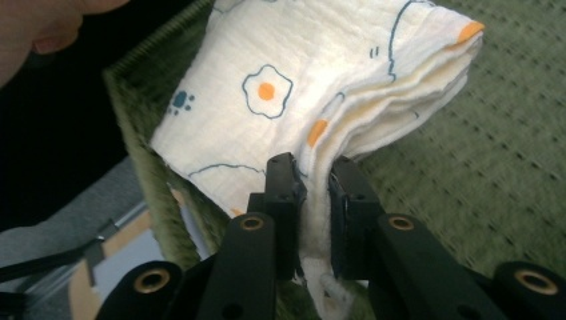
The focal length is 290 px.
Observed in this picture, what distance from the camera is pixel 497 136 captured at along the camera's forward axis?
20.3 cm

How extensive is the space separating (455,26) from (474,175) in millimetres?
122

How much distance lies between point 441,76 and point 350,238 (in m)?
0.078

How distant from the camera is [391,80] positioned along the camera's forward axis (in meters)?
0.112

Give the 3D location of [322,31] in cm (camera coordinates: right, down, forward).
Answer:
(2.1, -6.8, 15.4)

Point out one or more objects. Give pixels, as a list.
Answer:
- cloth [279,87]

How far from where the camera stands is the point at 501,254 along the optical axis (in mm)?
170

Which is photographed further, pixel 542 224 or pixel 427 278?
pixel 542 224

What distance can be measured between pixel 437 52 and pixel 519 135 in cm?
13.9

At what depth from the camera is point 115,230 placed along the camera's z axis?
30.6 cm

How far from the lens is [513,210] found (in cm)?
17.9

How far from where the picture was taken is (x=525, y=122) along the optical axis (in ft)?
0.662

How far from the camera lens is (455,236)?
181 millimetres

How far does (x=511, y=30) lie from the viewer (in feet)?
0.786

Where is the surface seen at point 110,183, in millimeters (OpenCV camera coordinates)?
(-687, 95, 1150)

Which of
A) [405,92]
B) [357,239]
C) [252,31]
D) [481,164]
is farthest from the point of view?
[481,164]

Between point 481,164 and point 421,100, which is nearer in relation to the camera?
point 421,100

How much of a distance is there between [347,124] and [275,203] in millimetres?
45
